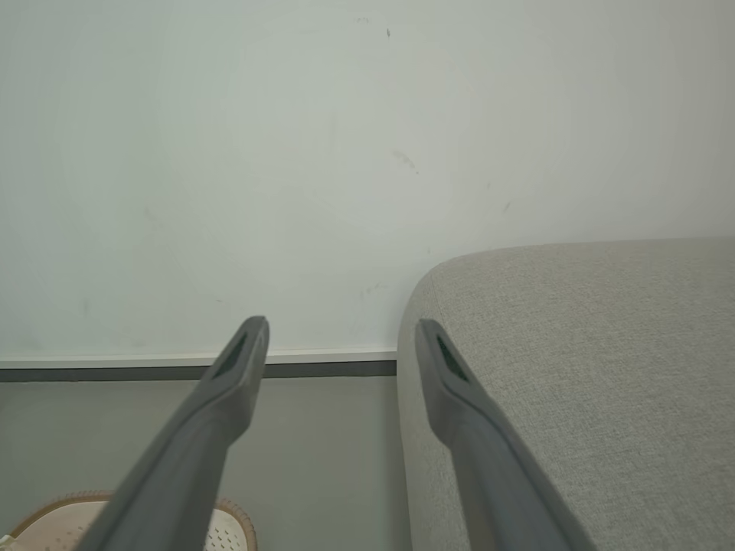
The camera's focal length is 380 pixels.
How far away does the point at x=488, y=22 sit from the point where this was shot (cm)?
50.8cm

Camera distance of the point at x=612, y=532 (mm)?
187mm

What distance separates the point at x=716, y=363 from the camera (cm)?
26.3cm

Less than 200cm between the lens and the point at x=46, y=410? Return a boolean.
True

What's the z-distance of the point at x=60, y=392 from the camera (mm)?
772mm

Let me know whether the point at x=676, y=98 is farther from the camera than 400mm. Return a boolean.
True

